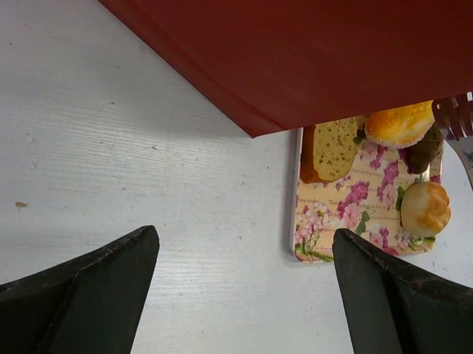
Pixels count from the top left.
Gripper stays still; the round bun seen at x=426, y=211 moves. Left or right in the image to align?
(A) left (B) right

A

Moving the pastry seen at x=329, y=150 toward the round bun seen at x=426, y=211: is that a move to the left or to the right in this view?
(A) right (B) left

A

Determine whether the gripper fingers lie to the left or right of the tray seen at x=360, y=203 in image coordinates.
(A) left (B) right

A

